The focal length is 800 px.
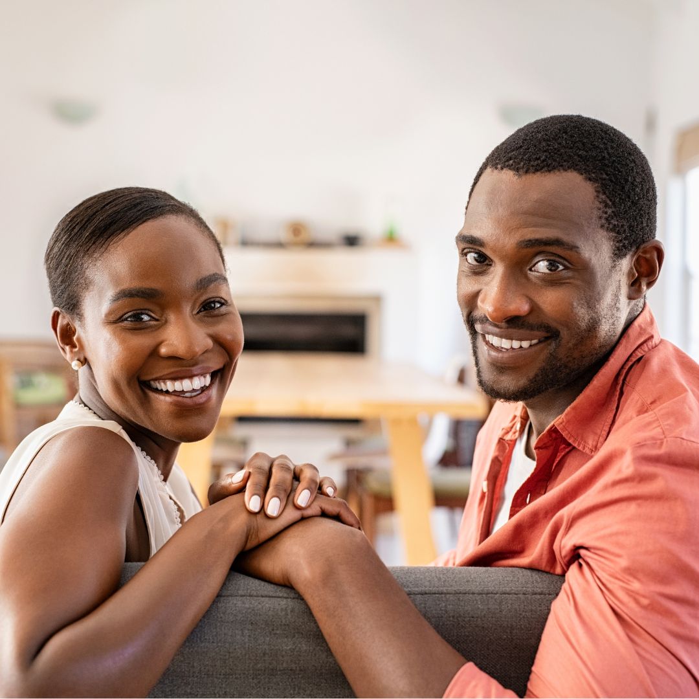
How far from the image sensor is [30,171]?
21.1 ft

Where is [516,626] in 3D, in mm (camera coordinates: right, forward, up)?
(188, 901, -312)

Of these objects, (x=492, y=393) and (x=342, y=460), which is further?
(x=342, y=460)

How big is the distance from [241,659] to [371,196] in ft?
19.5

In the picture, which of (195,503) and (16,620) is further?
(195,503)

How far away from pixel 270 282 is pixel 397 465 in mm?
3798

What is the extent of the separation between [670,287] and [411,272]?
194cm

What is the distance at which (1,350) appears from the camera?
382 cm

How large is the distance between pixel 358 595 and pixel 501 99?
6062mm

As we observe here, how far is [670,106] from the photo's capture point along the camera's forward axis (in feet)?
18.6

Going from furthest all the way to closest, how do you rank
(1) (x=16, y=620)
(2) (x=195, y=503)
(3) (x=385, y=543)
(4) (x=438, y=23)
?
(4) (x=438, y=23) → (3) (x=385, y=543) → (2) (x=195, y=503) → (1) (x=16, y=620)

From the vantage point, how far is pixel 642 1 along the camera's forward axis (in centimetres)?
611

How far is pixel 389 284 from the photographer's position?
6.45 metres

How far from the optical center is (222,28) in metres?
6.37

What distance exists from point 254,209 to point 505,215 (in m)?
5.69

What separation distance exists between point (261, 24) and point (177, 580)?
6.23 m

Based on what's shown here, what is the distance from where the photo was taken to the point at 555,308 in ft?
3.51

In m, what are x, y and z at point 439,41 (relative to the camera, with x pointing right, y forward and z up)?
(0.71, 6.34, 2.44)

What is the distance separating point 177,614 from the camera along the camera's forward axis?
82 centimetres

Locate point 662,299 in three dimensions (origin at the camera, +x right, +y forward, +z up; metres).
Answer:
(2.22, 5.68, 0.36)

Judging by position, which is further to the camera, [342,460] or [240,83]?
[240,83]

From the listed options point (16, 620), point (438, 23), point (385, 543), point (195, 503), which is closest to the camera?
point (16, 620)

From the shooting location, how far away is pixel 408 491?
2848mm
